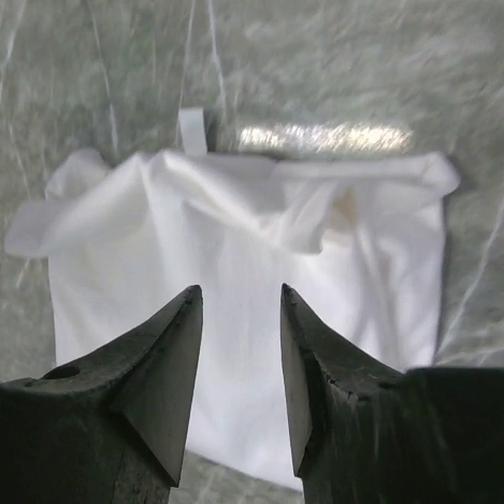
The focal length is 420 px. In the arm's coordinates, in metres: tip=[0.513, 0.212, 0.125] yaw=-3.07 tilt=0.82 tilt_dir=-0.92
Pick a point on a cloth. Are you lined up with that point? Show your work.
Cloth: at (118, 248)
Going straight down, the gripper lands at: (323, 253)
Error right in the image ≈ -0.176 m
Error up in the image ≈ -0.023 m
Image right, in the arm's axes = (cos(yaw), sin(yaw)) = (cos(-3.07), sin(-3.07)) = (-0.997, -0.072)
Image up, in the arm's axes = (-sin(yaw), cos(yaw)) = (0.072, -0.997)
Move = error right · image right + error up · image up = -0.176 · (-0.997, -0.072) + (-0.023) · (0.072, -0.997) = (0.174, 0.036) m
Target = tip + move = (0.513, 0.212) + (0.174, 0.036) = (0.687, 0.248) m
Length of the move = √(0.174² + 0.036²) = 0.178 m
Lined up (within 0.02 m)? 0.178 ≥ 0.02, so no
